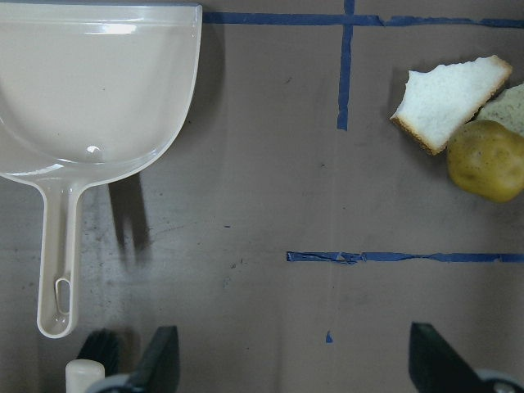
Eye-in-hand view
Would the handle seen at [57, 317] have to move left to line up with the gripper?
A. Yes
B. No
B. No
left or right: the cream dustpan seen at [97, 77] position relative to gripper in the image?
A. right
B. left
B. left
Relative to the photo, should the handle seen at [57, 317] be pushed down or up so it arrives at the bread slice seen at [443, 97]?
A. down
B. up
B. up
